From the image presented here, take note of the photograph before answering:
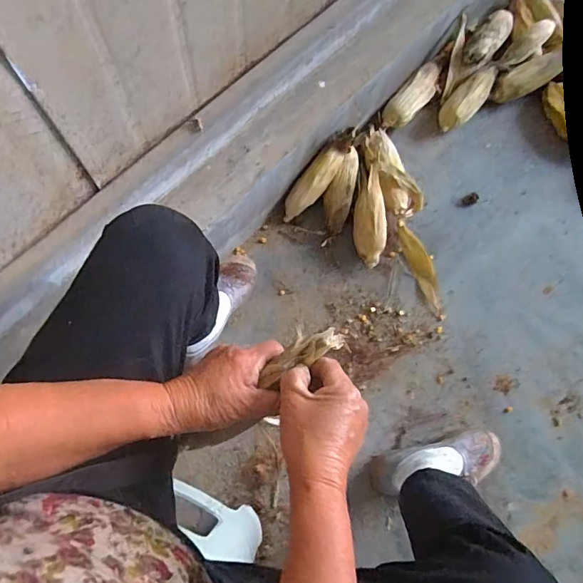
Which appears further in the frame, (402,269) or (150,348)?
(402,269)

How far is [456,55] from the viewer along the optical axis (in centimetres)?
90.7

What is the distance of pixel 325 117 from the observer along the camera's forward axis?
745mm

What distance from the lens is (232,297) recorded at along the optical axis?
31.33 inches

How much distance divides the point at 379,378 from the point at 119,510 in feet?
1.847

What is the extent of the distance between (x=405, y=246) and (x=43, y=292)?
62.9 cm

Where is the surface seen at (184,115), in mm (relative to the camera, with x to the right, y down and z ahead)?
(-151, -251, 634)

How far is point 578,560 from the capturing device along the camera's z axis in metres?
0.779

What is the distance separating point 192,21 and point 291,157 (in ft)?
0.909

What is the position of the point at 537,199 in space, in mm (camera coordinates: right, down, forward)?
(508, -189, 921)

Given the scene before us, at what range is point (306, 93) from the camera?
0.742 m

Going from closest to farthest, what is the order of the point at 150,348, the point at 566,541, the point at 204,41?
the point at 150,348 → the point at 204,41 → the point at 566,541

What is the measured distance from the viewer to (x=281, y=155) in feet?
2.382

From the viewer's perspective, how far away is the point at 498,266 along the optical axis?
2.919ft

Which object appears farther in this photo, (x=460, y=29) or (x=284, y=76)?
(x=460, y=29)

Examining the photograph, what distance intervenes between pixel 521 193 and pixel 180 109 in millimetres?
699

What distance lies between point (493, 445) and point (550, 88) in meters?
0.727

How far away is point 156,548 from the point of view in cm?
32.8

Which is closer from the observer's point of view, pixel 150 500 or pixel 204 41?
pixel 150 500

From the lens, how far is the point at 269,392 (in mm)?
395

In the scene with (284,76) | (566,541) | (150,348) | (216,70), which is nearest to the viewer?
(150,348)

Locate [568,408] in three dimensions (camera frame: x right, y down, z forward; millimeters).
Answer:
(514, 217, 829)

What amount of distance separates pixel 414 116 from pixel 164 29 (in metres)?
0.573
